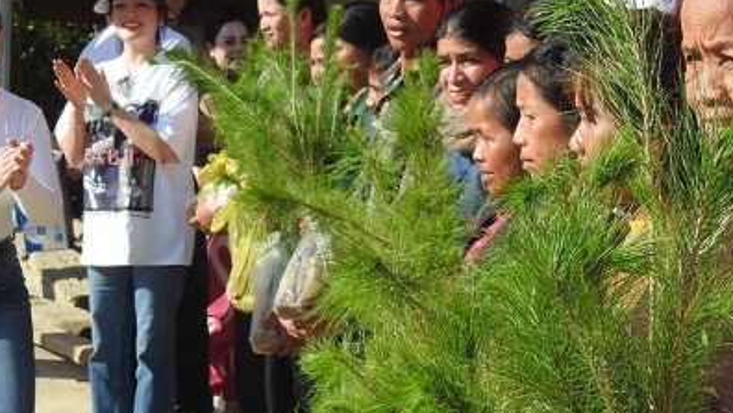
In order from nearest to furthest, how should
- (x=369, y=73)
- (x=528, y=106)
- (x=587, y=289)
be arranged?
1. (x=587, y=289)
2. (x=528, y=106)
3. (x=369, y=73)

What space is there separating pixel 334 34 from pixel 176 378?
3.18 metres

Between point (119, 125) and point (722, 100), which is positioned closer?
point (722, 100)

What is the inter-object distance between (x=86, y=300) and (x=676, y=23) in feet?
24.1

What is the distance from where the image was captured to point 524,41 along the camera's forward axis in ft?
12.7

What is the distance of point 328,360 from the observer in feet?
8.52

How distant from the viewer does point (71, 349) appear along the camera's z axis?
27.2 feet

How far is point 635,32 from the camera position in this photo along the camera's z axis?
1808 millimetres

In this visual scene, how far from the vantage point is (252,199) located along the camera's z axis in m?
2.74

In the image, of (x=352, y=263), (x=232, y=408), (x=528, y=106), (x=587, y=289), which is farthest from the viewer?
(x=232, y=408)

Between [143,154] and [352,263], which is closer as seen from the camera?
[352,263]

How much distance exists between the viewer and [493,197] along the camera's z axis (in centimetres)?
308

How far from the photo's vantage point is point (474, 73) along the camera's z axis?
4.18 meters

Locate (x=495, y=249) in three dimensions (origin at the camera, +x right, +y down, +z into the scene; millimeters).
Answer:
(176, 58, 2020)

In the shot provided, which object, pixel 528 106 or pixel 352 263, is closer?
pixel 352 263

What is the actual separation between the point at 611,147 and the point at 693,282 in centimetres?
22

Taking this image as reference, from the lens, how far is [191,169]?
5.97 m

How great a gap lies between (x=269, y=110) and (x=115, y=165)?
2.34m

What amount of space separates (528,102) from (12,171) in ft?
6.56

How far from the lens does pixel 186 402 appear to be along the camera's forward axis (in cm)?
689

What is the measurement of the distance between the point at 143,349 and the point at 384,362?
3.79 m

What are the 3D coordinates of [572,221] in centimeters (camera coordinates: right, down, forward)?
(24, 2, 172)

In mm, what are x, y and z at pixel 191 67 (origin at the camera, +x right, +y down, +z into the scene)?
(-451, -358, 3882)
